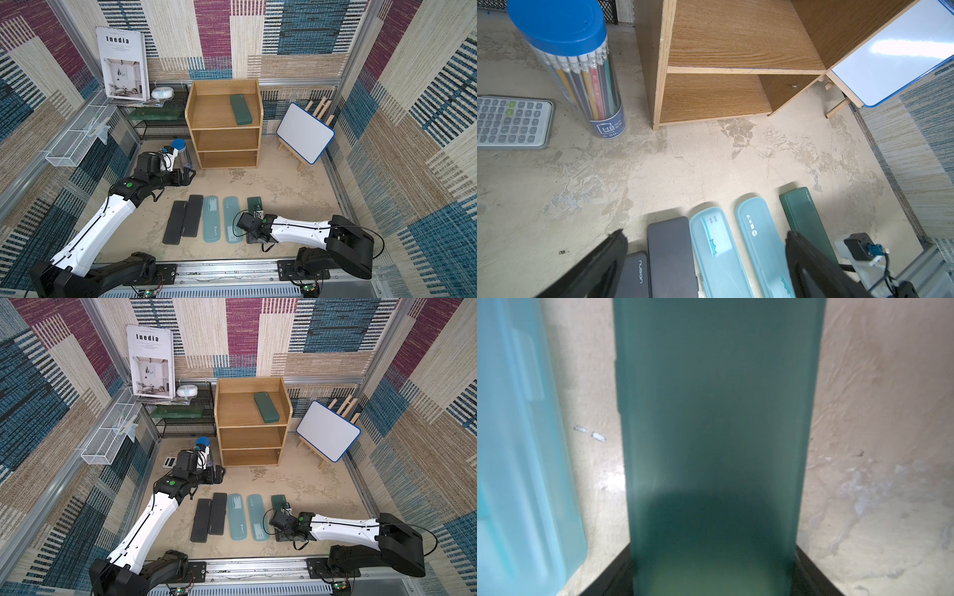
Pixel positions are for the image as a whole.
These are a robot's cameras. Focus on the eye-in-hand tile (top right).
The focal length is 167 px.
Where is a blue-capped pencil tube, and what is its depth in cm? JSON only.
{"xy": [575, 77], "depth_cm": 17.1}
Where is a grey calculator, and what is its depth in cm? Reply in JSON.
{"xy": [510, 121], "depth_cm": 26.3}
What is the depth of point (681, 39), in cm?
21.7
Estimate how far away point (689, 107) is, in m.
0.366
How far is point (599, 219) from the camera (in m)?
0.269
